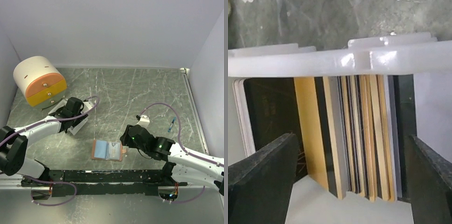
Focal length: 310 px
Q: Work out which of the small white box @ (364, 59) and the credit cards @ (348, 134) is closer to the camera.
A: the small white box
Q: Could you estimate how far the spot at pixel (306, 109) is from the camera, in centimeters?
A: 21.6 cm
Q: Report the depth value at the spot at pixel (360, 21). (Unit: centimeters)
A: 19.8 cm
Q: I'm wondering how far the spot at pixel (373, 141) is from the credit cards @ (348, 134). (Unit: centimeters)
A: 1.8 cm
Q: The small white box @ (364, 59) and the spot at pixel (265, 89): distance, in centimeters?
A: 10.8 cm
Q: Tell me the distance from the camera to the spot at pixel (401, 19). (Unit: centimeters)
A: 18.1 cm
